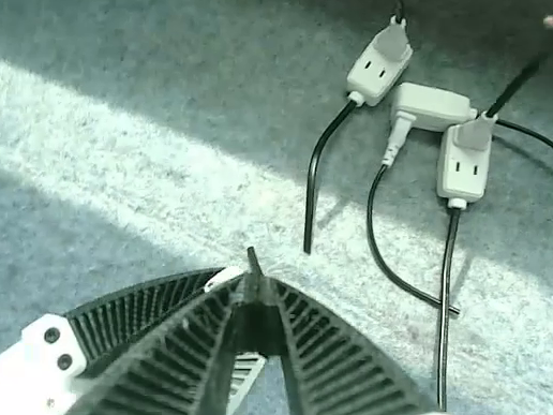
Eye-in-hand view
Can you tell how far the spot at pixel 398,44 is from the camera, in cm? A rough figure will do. 32 centimetres
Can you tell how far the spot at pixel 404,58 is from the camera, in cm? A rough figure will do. 33 centimetres
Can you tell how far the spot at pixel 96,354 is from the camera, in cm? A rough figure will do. 20 centimetres
